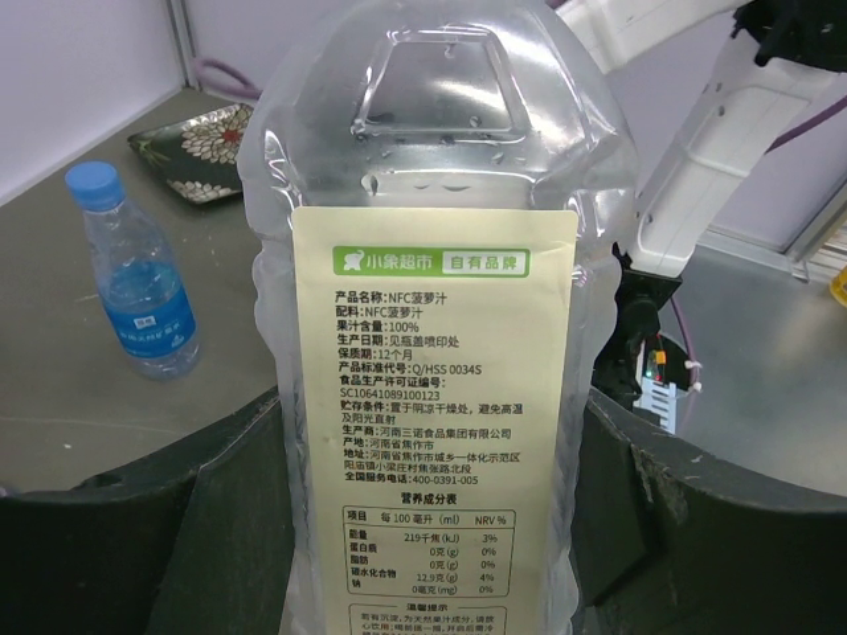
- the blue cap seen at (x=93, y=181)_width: 1.2 in
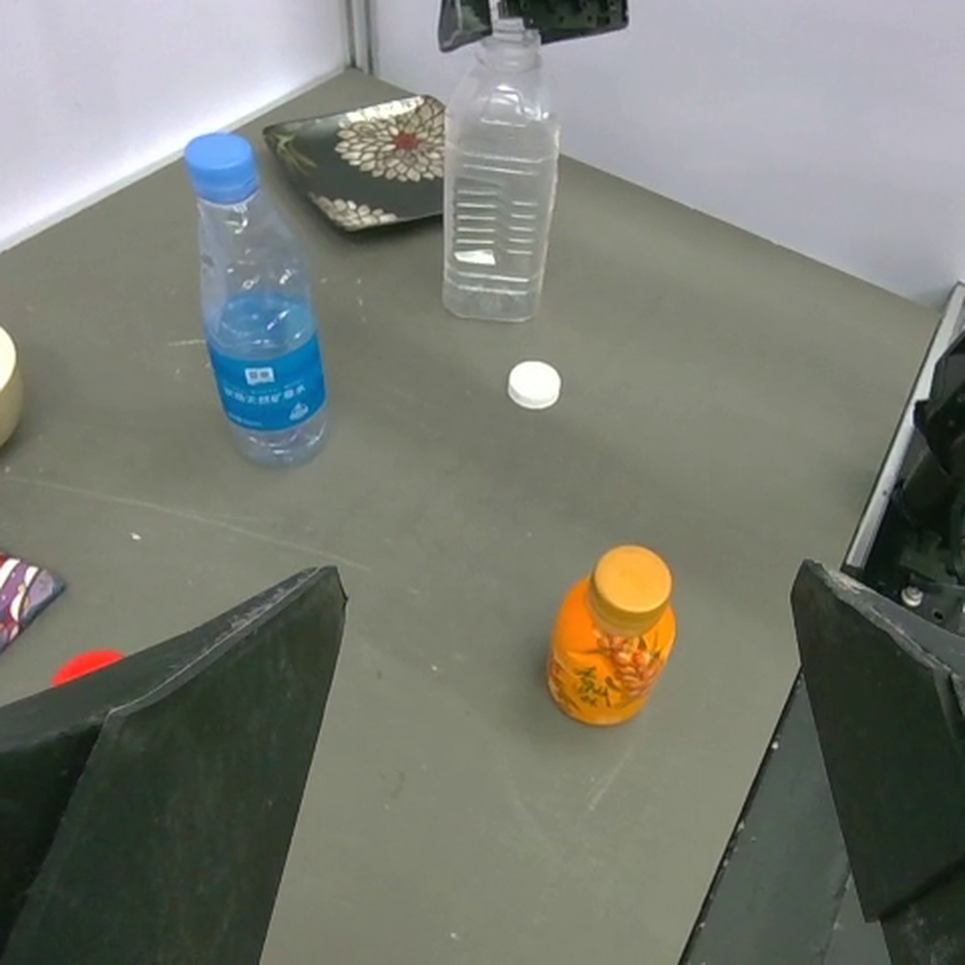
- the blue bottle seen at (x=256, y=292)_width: 2.3 in
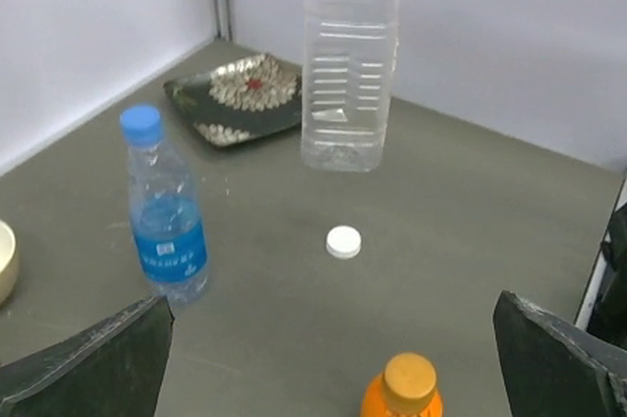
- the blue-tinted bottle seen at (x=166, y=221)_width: 2.3 in
